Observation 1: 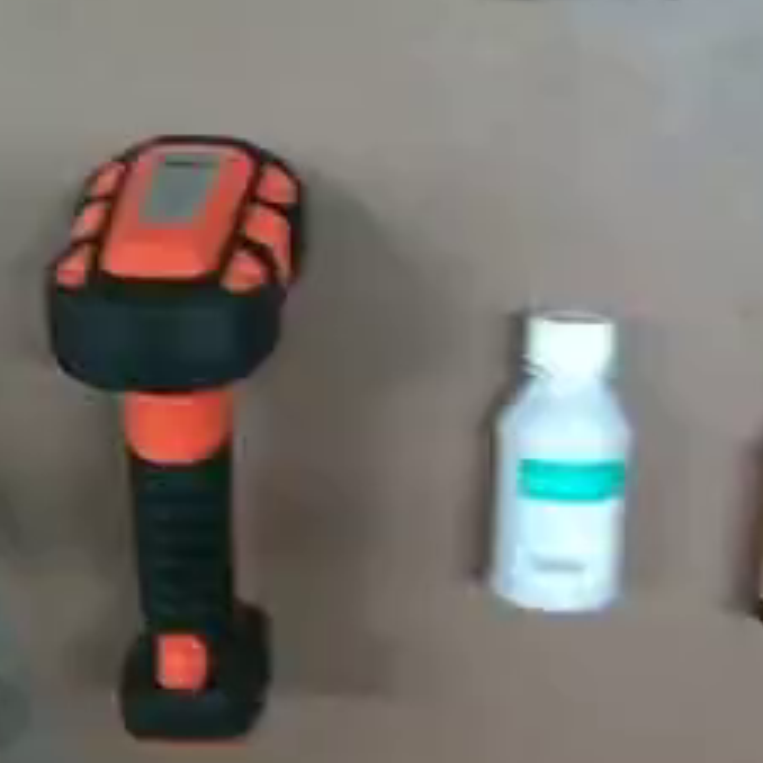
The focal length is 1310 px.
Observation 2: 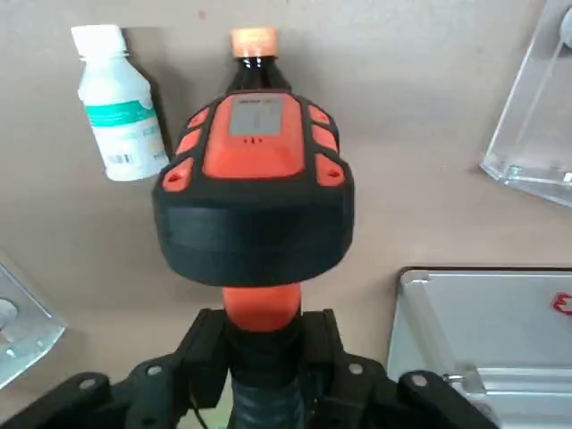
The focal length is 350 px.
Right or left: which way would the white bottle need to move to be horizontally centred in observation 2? right
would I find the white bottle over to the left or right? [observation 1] right
